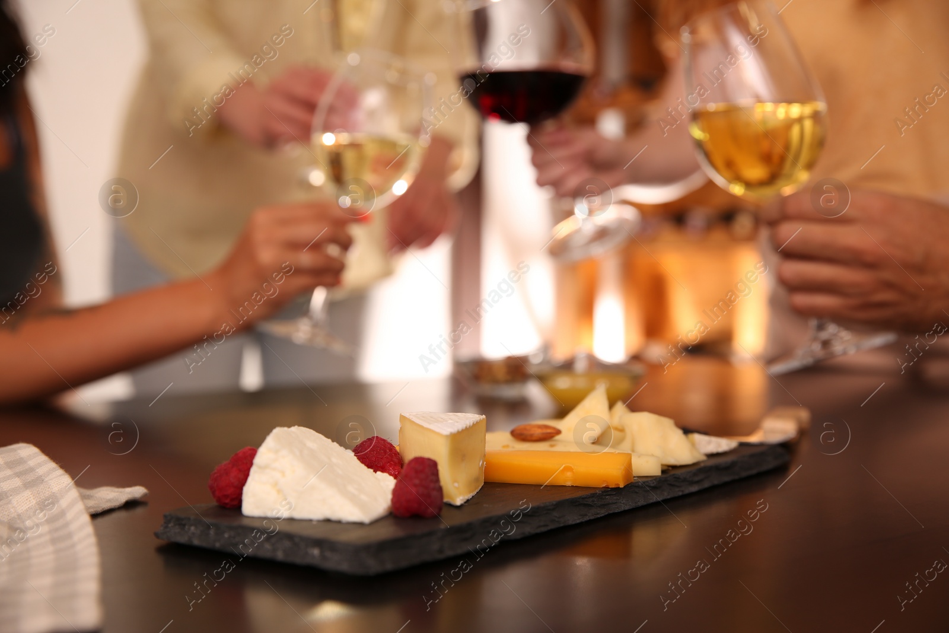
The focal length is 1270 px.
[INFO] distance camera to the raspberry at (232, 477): 0.48 m.
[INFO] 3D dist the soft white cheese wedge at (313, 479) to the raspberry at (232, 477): 0.04 m.
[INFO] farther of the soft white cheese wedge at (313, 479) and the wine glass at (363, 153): The wine glass.
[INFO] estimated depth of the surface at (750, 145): 0.78 m.
